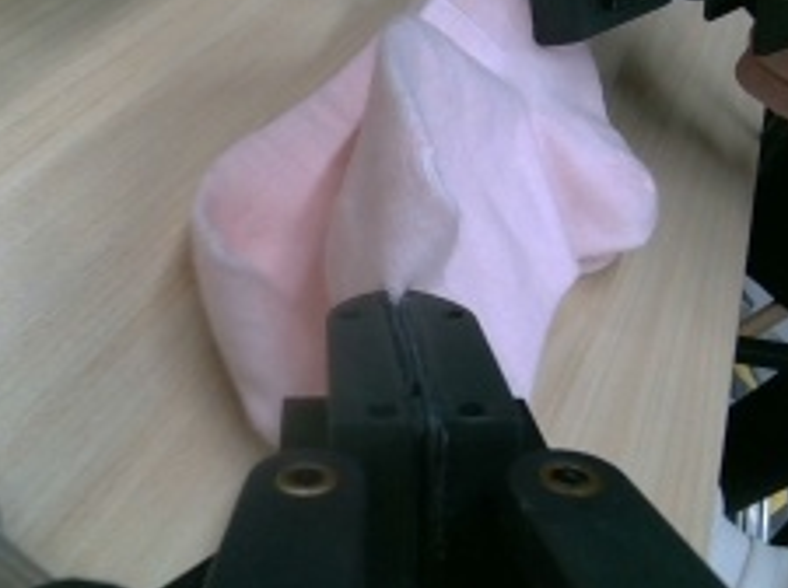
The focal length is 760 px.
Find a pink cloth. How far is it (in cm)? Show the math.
Pixel: (506, 204)
Edges: (306, 103), (534, 373)
Size in the image = √((534 − 306)² + (373 − 103)²) = 353 px
Real size ≈ 8.2 cm
Distance = focal length × real size ÷ size in the image = 760 × 8.2 ÷ 353 = 17.7 cm
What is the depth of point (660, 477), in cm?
20.5
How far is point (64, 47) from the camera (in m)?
0.16
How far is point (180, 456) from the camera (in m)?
0.14
